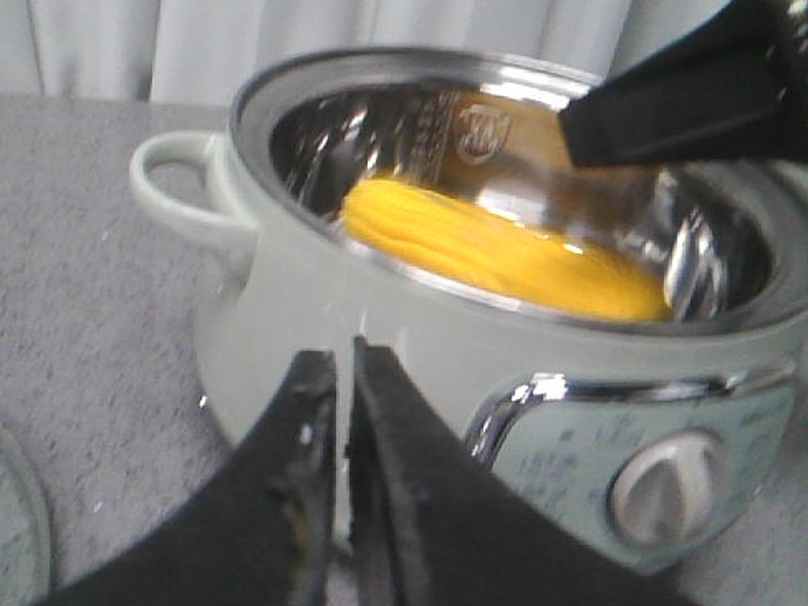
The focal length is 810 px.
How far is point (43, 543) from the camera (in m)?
0.300
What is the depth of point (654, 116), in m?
0.266
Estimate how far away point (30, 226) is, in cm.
48.8
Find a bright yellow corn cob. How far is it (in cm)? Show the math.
Location: (428, 229)
Endpoints: (344, 201), (667, 309)
Apparent size = sqrt((667 - 344)^2 + (309 - 201)^2) = 341 px
True size ≈ 15.7 cm
Depth = focal length * true size / apparent size = 810 * 15.7 / 341 = 37.3 cm
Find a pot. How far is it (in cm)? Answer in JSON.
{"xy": [636, 432], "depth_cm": 24.6}
